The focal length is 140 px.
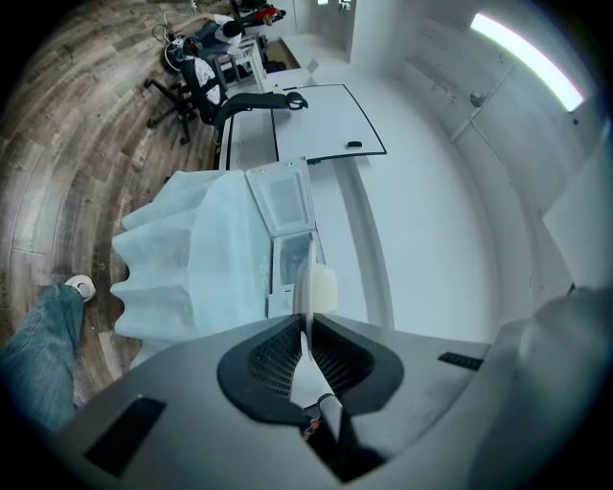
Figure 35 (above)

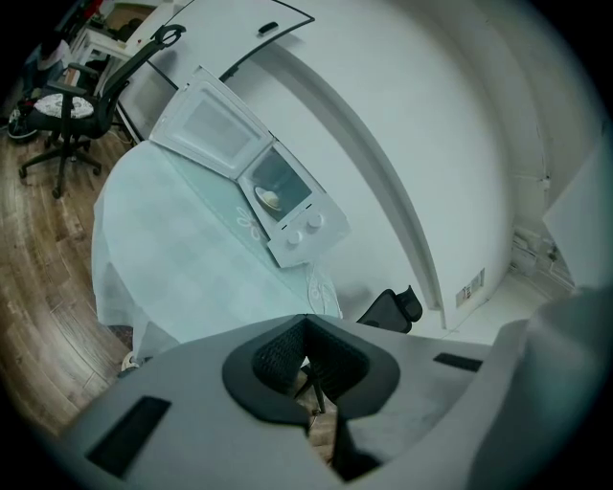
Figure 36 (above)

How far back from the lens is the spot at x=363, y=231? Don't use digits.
Four feet.
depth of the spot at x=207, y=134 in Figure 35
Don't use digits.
Four feet.
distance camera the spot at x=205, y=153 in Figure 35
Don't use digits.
Four feet.
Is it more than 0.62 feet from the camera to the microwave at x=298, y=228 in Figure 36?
Yes.
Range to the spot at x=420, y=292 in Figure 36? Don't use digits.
Five feet.
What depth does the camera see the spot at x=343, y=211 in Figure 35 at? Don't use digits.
Four feet.
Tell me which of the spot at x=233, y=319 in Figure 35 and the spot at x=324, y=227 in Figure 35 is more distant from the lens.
The spot at x=324, y=227 in Figure 35.
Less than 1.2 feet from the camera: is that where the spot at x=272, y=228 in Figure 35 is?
No.
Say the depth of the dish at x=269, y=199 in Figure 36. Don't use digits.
Two feet.
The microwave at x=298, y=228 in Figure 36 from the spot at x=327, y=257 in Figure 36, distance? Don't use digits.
Three feet.
